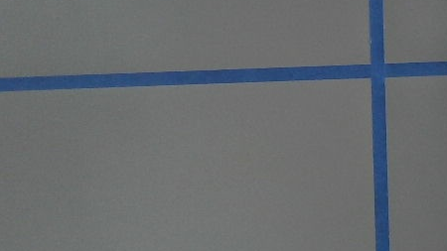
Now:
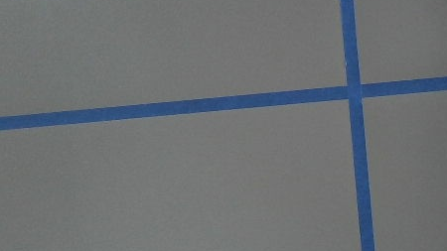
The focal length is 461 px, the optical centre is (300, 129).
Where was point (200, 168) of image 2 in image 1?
[214, 141]
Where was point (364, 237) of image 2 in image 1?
[379, 222]
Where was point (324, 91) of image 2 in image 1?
[346, 69]
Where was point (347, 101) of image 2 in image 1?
[369, 80]
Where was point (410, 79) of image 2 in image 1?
[436, 61]
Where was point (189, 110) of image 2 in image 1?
[206, 81]
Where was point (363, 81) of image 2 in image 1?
[387, 60]
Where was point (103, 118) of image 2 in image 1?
[117, 84]
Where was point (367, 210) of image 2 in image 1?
[384, 194]
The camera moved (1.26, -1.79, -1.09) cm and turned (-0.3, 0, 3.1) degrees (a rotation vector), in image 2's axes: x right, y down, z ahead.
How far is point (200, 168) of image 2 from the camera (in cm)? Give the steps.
In image 1: (214, 141)
Lens distortion: small
With the camera's turn undone = (214, 141) rotated by (0.3, 0, -3.1) degrees = (215, 143)
Parallax in y = 143 - 168 = -25 px
Pixels from centre = 143 - 129 = 14 px
Depth = (focal length * move down - pixels from centre * move ahead) / parallax = (461 * (-1.79) - 14 * (-1.09)) / (-25) = (-825.19 - (-15.26)) / (-25) = -809.93 / (-25) = 32.4 cm
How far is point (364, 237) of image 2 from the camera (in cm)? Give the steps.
In image 1: (379, 222)
Lens distortion: small
With the camera's turn undone = (379, 222) rotated by (0.3, 0, -3.1) degrees = (384, 215)
Parallax in y = 215 - 237 = -22 px
Pixels from centre = 215 - 129 = 86 px
Depth = (focal length * move down - pixels from centre * move ahead) / parallax = (461 * (-1.79) - 86 * (-1.09)) / (-22) = (-825.19 - (-93.74)) / (-22) = -731.45 / (-22) = 33.2 cm
